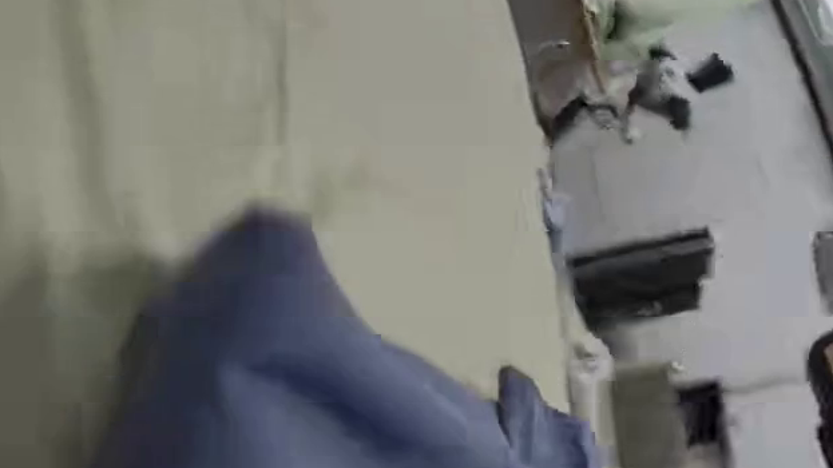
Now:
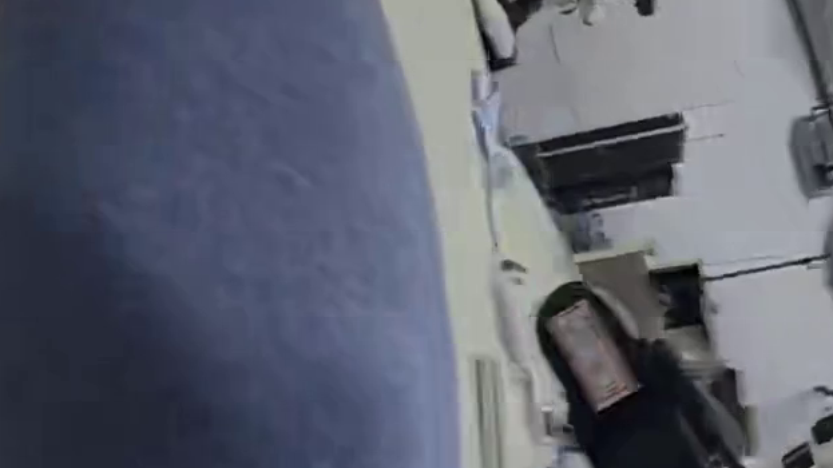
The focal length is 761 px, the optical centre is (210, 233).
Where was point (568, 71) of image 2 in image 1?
[603, 190]
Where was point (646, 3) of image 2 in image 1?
[680, 119]
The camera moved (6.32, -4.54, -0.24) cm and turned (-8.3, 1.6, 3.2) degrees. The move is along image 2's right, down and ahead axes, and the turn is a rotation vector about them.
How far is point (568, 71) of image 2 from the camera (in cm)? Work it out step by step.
Same point in image 1: (603, 190)
Lens distortion: too large to triangulate
Estimated depth ≈ 469.9 cm
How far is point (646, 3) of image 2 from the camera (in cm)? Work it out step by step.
Same point in image 1: (680, 119)
Lens distortion: too large to triangulate
Estimated depth ≈ 363.9 cm
